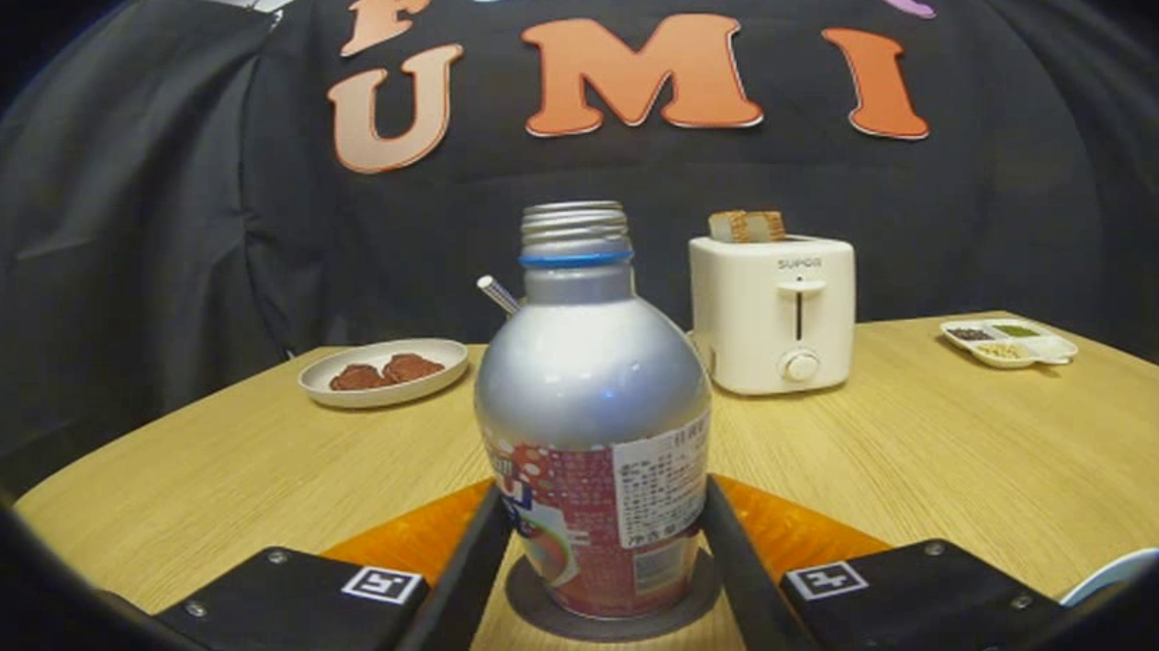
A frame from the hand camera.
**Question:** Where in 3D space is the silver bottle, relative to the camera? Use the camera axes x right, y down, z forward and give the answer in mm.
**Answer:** (-1, 16, 108)

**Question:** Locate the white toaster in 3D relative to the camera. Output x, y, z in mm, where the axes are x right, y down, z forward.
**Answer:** (167, -43, 389)

